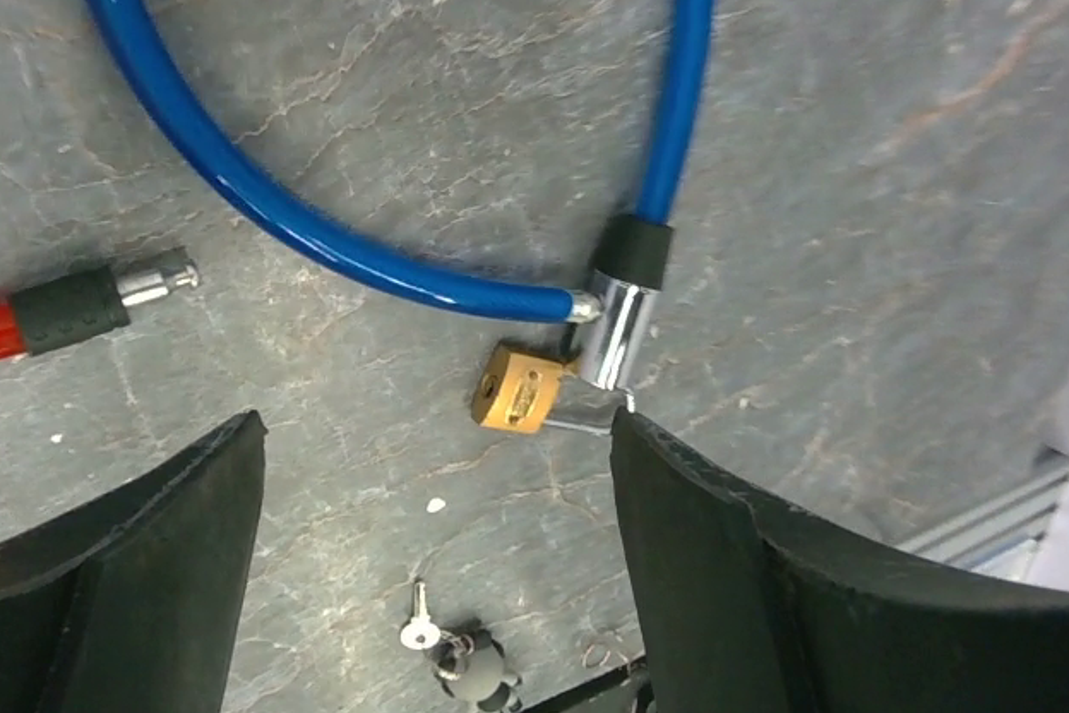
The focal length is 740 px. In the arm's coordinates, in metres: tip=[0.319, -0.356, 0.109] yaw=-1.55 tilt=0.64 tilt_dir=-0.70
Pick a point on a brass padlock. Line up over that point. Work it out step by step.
Brass padlock: pixel (514, 395)
Going straight down, the gripper lands at: (306, 288)
Gap right in the picture ≈ 0.070 m
Gap up in the picture ≈ -0.048 m
Picture right, in the arm's axes = (cos(yaw), sin(yaw)) = (cos(-1.55), sin(-1.55)) = (0.021, -1.000)
Picture up, in the arm's axes = (-sin(yaw), cos(yaw)) = (1.000, 0.021)
Move = gap right · picture right + gap up · picture up = 0.070 · (0.021, -1.000) + (-0.048) · (1.000, 0.021) = (-0.047, -0.071) m
Goal = tip + move = (0.319, -0.356) + (-0.047, -0.071) = (0.272, -0.427) m
Distance to move = √((-0.047)² + (-0.071)²) = 0.085 m
Lined up to begin with (within 0.02 m)? 0.085 ≥ 0.02, so no
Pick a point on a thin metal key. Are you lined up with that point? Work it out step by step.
Thin metal key: pixel (418, 633)
Going straight down, the gripper lands at: (306, 288)
Gap right in the picture ≈ 0.037 m
Gap up in the picture ≈ -0.161 m
Picture right, in the arm's axes = (cos(yaw), sin(yaw)) = (cos(-1.55), sin(-1.55)) = (0.021, -1.000)
Picture up, in the arm's axes = (-sin(yaw), cos(yaw)) = (1.000, 0.021)
Move = gap right · picture right + gap up · picture up = 0.037 · (0.021, -1.000) + (-0.161) · (1.000, 0.021) = (-0.160, -0.040) m
Goal = tip + move = (0.319, -0.356) + (-0.160, -0.040) = (0.159, -0.396) m
Distance to move = √((-0.160)² + (-0.040)²) = 0.165 m
Lined up (within 0.02 m)? 0.165 ≥ 0.02, so no
